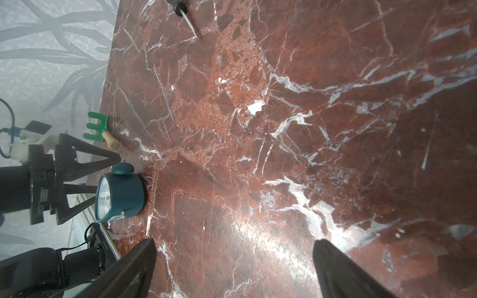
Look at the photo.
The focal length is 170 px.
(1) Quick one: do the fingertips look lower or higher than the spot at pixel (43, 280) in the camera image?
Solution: Higher.
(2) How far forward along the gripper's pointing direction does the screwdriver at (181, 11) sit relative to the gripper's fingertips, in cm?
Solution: 27.5 centimetres.
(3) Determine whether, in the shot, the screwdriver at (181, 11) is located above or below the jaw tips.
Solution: Above.
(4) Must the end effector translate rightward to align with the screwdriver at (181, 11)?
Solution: Nope.
